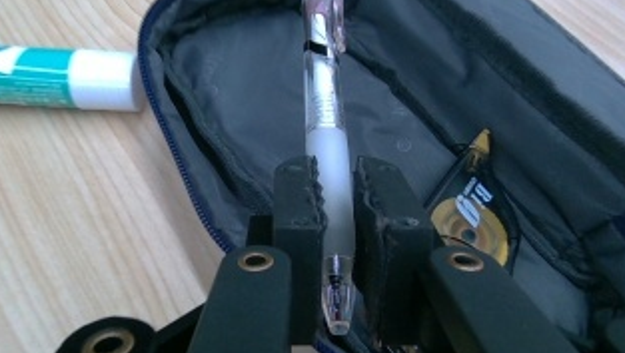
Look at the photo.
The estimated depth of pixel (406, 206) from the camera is 0.08 metres.
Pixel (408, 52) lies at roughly 0.21 metres from the camera.
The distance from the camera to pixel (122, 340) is 0.06 metres.
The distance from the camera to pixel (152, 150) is 0.19 metres.
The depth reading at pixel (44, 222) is 0.17 metres.
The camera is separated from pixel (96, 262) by 0.16 metres.
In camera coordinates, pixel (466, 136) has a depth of 0.19 metres.
